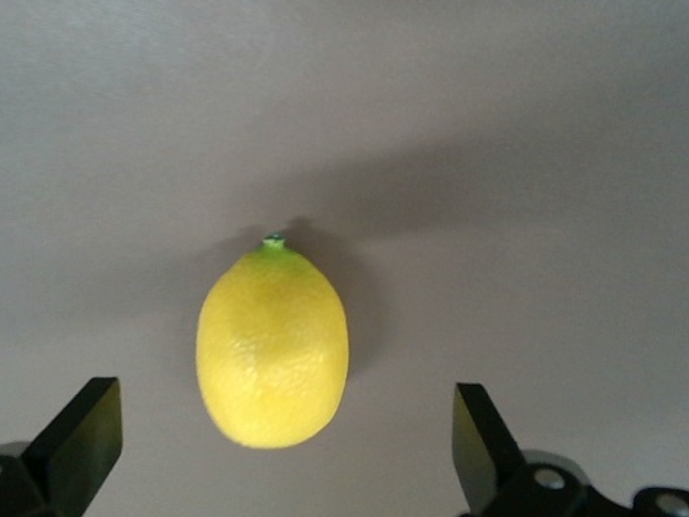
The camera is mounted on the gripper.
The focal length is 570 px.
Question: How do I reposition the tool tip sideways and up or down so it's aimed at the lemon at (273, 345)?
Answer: 0.008 meters left, then 0.006 meters up

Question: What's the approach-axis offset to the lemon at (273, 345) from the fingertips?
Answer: around 0.038 meters

